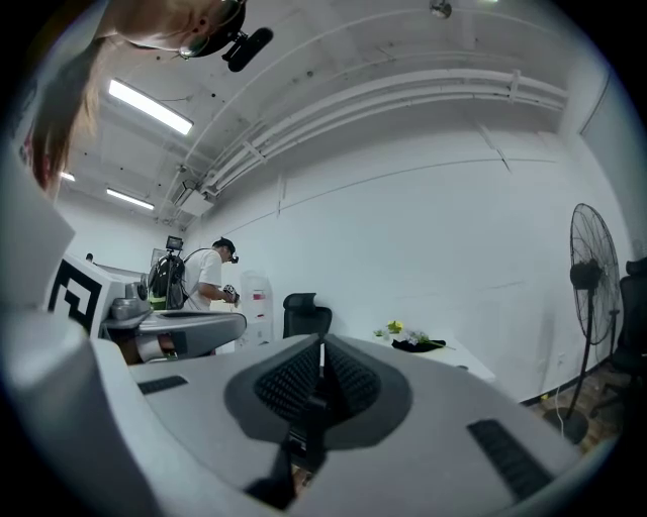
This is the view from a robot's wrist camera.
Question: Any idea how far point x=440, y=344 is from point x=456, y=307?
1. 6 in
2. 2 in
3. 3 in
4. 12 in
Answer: 4

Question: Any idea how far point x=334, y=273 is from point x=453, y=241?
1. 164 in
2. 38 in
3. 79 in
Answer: 2

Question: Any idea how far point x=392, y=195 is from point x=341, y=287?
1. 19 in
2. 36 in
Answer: 2

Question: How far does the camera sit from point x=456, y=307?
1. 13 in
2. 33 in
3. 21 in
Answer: 2

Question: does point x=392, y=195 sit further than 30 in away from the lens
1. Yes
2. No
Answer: 1

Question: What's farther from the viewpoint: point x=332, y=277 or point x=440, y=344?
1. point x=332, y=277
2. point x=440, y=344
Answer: 1

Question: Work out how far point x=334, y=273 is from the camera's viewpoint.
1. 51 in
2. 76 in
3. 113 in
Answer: 1

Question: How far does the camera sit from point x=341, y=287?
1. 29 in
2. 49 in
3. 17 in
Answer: 2

